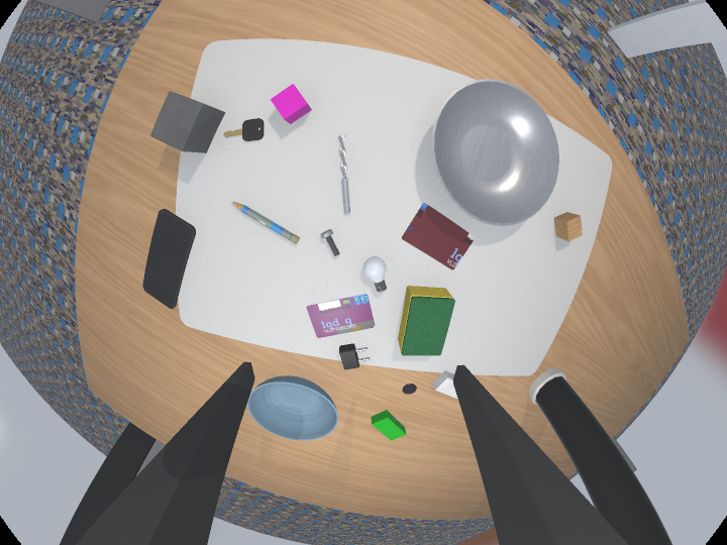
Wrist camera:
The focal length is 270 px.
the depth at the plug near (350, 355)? 14.7 in
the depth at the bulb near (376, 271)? 12.6 in
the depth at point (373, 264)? 12.6 in
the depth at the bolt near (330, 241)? 12.7 in
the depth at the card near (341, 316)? 14.6 in
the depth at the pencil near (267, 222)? 12.4 in
